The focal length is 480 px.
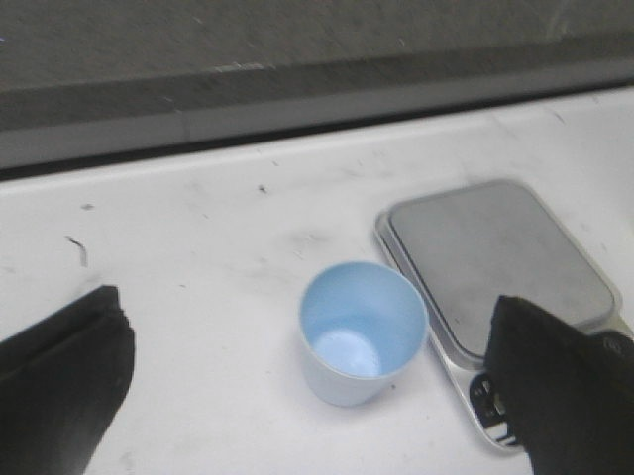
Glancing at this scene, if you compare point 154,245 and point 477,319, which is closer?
point 477,319

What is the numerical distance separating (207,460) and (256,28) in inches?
13.79

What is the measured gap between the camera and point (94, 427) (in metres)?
0.09

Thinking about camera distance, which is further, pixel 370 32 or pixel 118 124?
pixel 370 32

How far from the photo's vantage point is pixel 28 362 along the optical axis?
0.07 metres

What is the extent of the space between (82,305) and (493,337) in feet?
0.26

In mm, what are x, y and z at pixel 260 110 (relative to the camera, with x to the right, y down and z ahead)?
(-53, -97, 449)

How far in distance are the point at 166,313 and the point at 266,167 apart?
0.554 ft

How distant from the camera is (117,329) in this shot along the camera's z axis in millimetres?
92

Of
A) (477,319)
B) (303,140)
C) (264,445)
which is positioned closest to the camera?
(264,445)

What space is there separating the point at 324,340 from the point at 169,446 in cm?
12.2

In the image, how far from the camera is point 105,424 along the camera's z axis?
90 millimetres

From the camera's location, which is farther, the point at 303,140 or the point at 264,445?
the point at 303,140

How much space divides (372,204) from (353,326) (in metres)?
0.13

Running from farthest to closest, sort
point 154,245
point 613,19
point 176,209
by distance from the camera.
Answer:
point 613,19, point 176,209, point 154,245

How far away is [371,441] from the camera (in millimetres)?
317

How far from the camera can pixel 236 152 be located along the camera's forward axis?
471 millimetres

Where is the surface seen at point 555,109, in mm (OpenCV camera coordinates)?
(276, -124, 570)

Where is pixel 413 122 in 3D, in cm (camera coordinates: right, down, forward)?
(10.4, -10.1, 52.8)

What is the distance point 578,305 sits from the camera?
356mm

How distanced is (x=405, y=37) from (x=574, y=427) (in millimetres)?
434

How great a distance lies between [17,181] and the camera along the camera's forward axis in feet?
1.39

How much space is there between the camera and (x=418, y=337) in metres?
0.28
